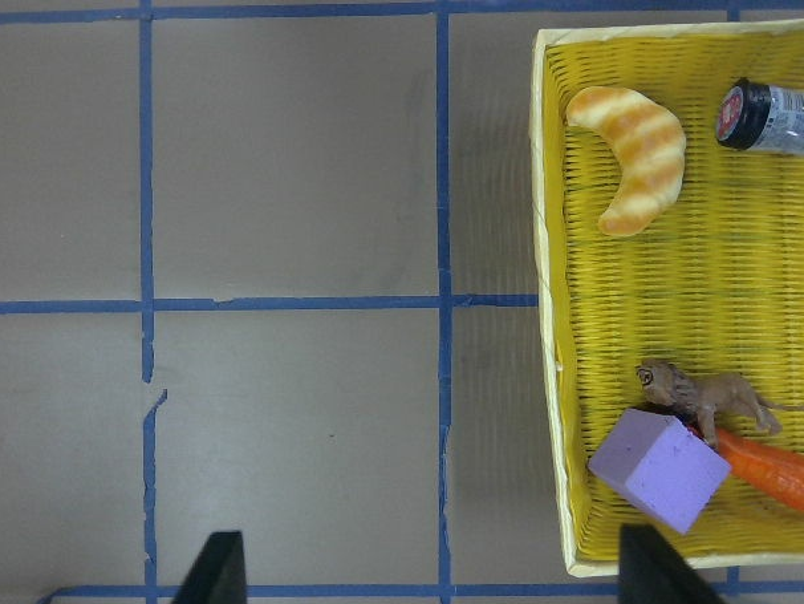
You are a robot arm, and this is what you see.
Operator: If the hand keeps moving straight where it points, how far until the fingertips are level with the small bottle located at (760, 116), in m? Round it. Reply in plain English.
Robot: Measured along the approach axis, the fingertips are short of the small bottle located at (760, 116) by 0.30 metres.
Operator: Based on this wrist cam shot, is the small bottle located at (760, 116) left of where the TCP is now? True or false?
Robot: False
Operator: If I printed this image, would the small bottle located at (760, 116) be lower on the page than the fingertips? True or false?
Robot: False.
